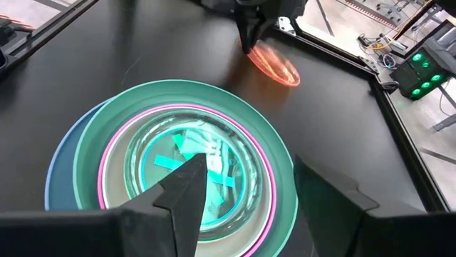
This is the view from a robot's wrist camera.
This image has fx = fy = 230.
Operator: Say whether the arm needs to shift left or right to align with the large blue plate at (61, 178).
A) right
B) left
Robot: B) left
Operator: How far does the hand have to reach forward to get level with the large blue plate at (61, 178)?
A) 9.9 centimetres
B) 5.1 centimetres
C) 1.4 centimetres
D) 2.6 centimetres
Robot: A) 9.9 centimetres
